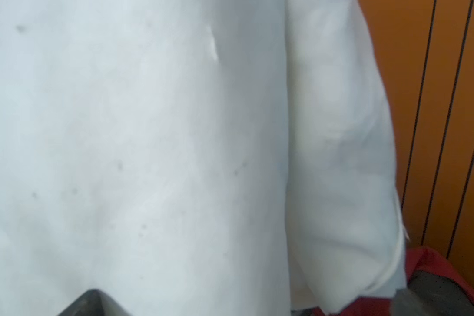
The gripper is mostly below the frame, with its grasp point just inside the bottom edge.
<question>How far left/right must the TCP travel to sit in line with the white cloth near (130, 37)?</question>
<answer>left: 25 millimeters</answer>
